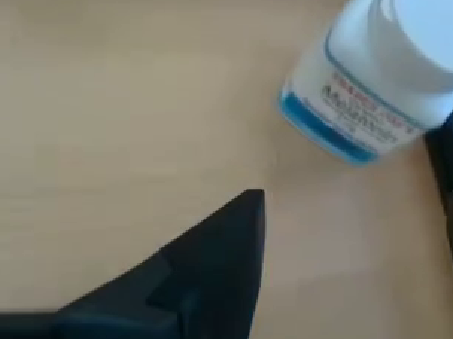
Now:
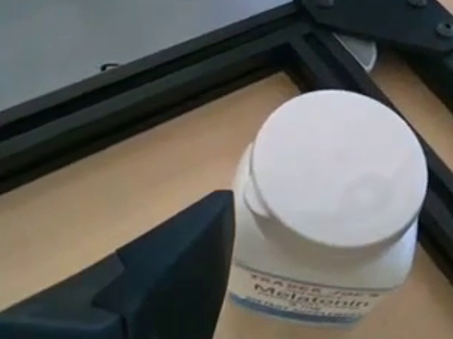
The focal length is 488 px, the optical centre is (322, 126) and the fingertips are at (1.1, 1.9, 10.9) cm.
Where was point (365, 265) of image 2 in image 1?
[429, 95]
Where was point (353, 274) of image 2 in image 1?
[411, 101]
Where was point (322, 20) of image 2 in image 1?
out of view
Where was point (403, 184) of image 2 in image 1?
out of view
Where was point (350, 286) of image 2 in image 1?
[402, 111]
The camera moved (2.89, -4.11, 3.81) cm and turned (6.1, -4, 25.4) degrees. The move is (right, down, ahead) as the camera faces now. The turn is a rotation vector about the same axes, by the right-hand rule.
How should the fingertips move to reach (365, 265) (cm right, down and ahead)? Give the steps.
Match in image 1: (429, 95)
Lens distortion: small
Without the rotation = (429, 95) rotated by (-6.1, 4, -25.4) degrees = (451, 94)
Parallax in y = 94 - 265 = -171 px
Pixels from centre = 94 - 126 = -32 px
Depth = (focal length * move down - pixels from centre * move ahead) / parallax = (488 * (-4.11) - (-32) * 3.81) / (-171) = (-2005.68 - (-121.92)) / (-171) = -1883.76 / (-171) = 11.0 cm
Right of the camera = (x - centre x) * depth / focal length = (365 - 322) * 11.0 / 488 = 1.0 cm
Down from the camera = (y - centre y) * depth / focal length = (265 - 126) * 11.0 / 488 = 3.1 cm
Offset = (right, down, depth) - fingertips = (1.0, 3.1, 11.0) - (1.1, 1.9, 10.9) = (-0.1, 1.2, 0.1) cm
Is that point where the fingertips would close? maybe
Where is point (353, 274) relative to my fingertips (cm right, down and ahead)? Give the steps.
Match in image 1: (411, 101)
Lens distortion: small
Without the rotation = (411, 101) rotated by (-6.1, 4, -25.4) degrees = (437, 108)
Parallax in y = 108 - 274 = -166 px
Pixels from centre = 108 - 126 = -18 px
Depth = (focal length * move down - pixels from centre * move ahead) / parallax = (488 * (-4.11) - (-18) * 3.81) / (-166) = (-2005.68 - (-68.58)) / (-166) = -1937.1 / (-166) = 11.7 cm
Right of the camera = (x - centre x) * depth / focal length = (353 - 322) * 11.7 / 488 = 0.7 cm
Down from the camera = (y - centre y) * depth / focal length = (274 - 126) * 11.7 / 488 = 3.5 cm
Offset = (right, down, depth) - fingertips = (0.7, 3.5, 11.7) - (1.1, 1.9, 10.9) = (-0.4, 1.6, 0.8) cm
Is that point where the fingertips would close? no
